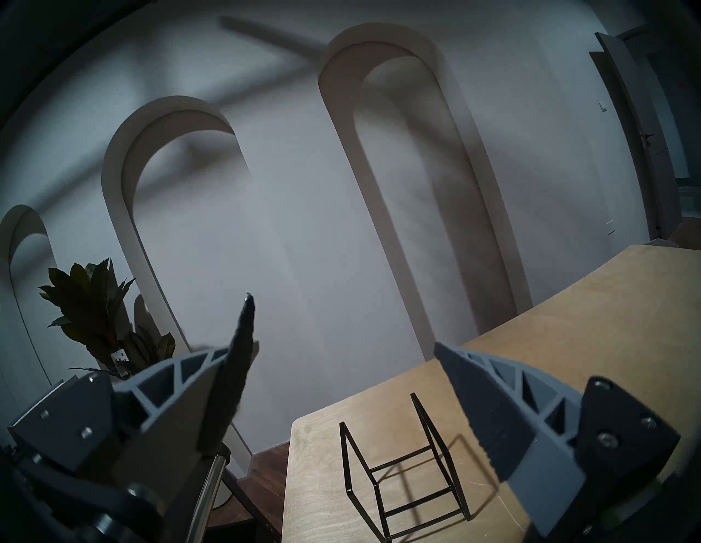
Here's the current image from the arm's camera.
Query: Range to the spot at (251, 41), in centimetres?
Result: Approximately 125.1 centimetres.
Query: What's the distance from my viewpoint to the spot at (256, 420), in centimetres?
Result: Approximately 165.7 centimetres.
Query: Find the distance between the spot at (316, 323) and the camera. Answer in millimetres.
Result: Approximately 1449 millimetres.
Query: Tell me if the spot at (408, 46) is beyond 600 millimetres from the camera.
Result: Yes.
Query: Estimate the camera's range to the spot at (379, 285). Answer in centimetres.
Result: Approximately 146.8 centimetres.
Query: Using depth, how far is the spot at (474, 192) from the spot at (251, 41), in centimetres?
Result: Approximately 159.9 centimetres.
